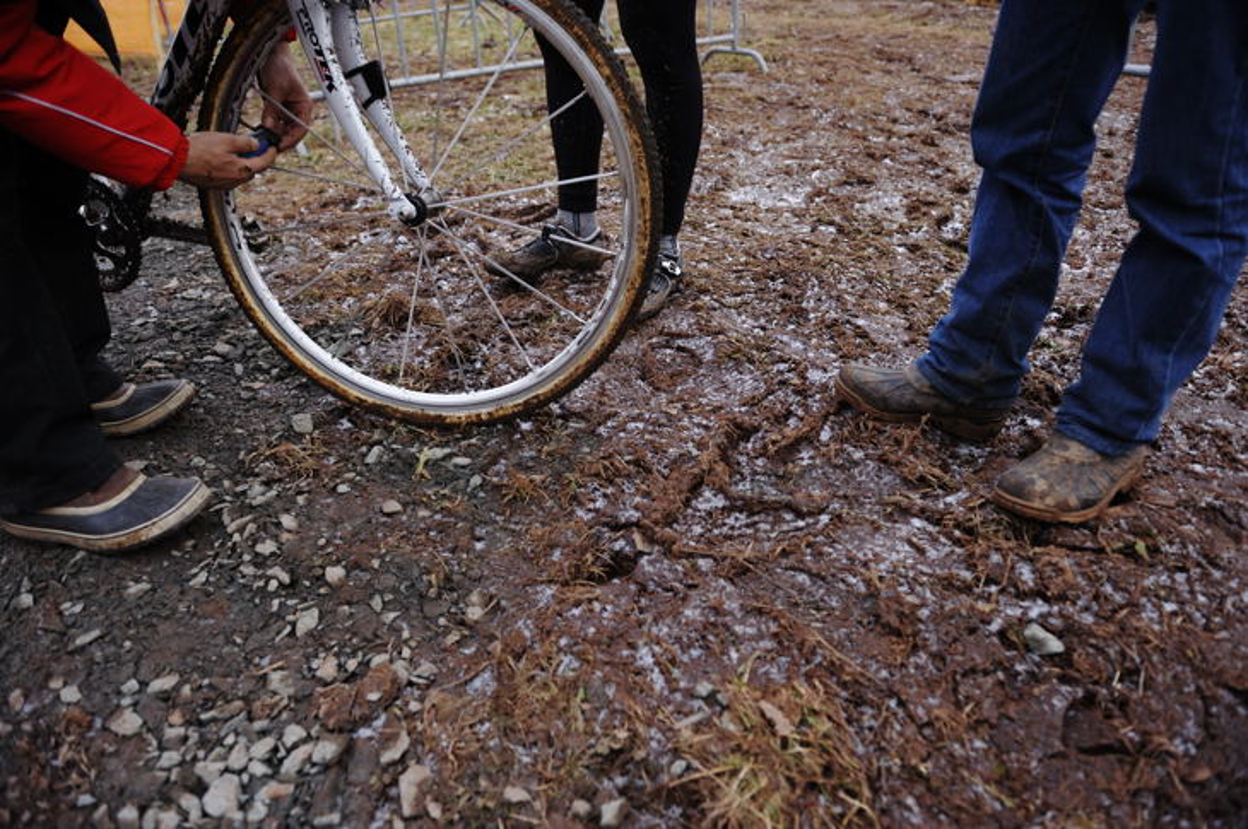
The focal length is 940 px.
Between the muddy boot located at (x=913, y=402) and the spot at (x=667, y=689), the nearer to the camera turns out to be the spot at (x=667, y=689).
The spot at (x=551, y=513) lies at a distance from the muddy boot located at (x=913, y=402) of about 1.9 ft.
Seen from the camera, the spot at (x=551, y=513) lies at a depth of 4.5 ft.
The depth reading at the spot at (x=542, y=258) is 6.3 ft.
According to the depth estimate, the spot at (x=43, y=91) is 3.6 ft from the camera.
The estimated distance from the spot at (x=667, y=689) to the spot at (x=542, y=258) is 3.5 ft.
